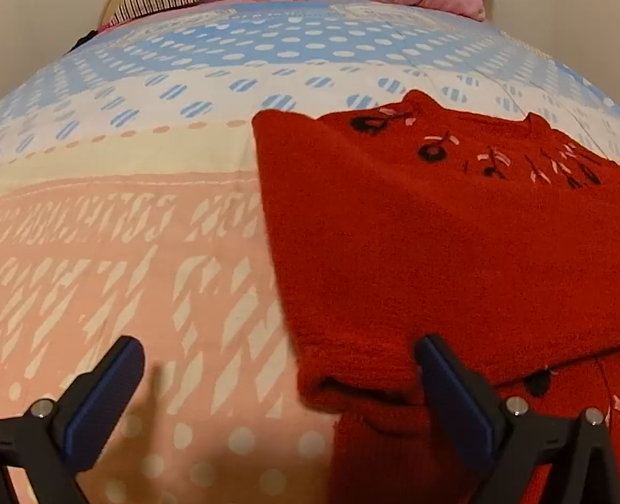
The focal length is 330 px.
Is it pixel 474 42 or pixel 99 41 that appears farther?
pixel 99 41

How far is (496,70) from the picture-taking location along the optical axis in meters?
0.385

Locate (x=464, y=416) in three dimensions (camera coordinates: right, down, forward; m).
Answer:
(0.043, 0.044, 0.073)

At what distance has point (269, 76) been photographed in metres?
0.298

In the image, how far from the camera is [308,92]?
0.271 m

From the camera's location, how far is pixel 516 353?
0.104 metres

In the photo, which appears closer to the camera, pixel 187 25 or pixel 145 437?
pixel 145 437

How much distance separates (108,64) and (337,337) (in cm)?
63.0

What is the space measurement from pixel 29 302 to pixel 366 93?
0.306 m

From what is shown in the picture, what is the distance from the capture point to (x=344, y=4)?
73.4 centimetres

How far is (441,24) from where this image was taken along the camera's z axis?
2.082ft

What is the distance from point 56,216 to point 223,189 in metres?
0.121

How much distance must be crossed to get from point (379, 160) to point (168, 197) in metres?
0.129

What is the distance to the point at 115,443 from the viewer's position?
92 mm

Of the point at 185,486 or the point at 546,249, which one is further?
the point at 546,249

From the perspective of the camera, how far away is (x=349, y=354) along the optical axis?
4.14 inches

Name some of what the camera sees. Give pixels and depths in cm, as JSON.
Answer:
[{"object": "bedspread", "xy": [99, 254], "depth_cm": 15.3}, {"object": "red knitted sweater", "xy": [471, 254], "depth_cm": 13.1}]

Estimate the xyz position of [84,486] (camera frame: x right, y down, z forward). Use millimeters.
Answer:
(-82, 91, 77)
